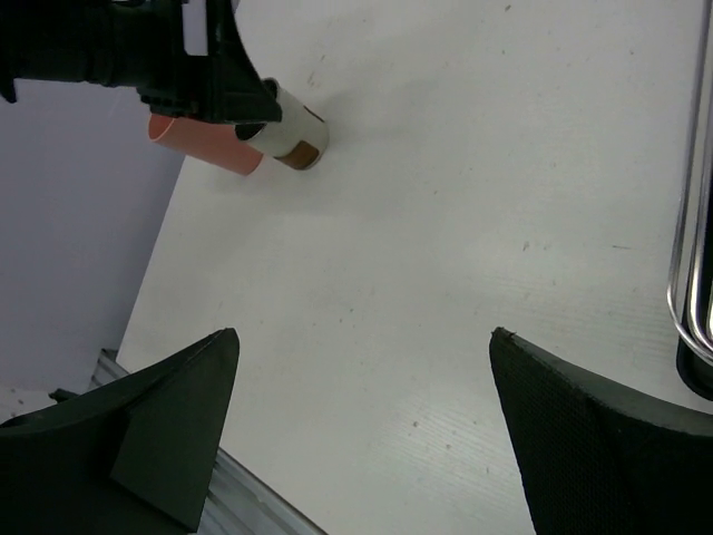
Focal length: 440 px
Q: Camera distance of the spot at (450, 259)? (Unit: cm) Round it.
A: about 36 cm
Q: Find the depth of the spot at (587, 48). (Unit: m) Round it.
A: about 0.33 m
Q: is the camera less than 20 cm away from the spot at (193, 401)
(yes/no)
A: yes
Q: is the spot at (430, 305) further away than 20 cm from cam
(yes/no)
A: yes
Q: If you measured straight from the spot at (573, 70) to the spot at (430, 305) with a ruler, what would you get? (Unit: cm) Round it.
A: about 21 cm
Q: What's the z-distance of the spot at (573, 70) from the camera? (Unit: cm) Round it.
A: about 33 cm
